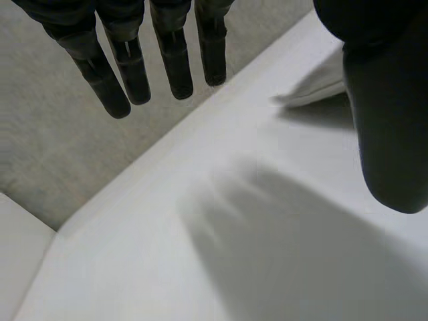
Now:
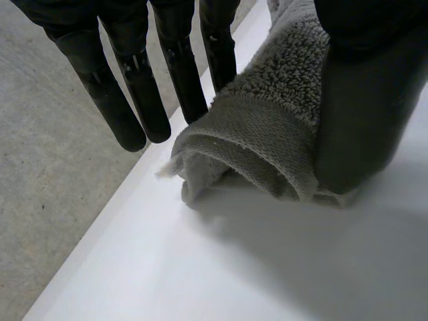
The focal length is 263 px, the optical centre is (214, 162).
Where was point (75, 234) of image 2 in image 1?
[163, 127]
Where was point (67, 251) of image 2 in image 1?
[153, 140]
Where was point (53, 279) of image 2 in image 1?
[140, 159]
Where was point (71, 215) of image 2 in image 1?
[163, 109]
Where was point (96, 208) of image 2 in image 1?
[185, 111]
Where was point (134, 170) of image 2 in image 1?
[228, 84]
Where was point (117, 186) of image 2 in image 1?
[207, 96]
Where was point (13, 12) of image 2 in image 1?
out of view
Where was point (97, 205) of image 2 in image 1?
[186, 108]
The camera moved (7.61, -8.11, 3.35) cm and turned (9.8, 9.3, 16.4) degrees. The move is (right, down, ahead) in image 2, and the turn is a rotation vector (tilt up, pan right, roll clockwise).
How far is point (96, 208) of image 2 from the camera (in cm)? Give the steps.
Match in image 1: (185, 111)
Lens distortion: small
With the camera's turn undone = (185, 111) rotated by (-9.8, -9.3, -16.4) degrees = (135, 172)
Disparity in x = 135 − 96 = 39 px
Pixels from centre = 135 − 214 = -79 px
Depth = (focal length × move right − pixels from centre × move ahead) ÷ disparity = (263 × 7.61 − (-79) × 3.35) ÷ 39 = (2001.43 − (-264.65)) ÷ 39 = 2266.08 ÷ 39 = 58.1 cm
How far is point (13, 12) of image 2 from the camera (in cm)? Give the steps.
Match in image 1: out of view, so can't triangulate
Depth by eye ≈ 50.9 cm
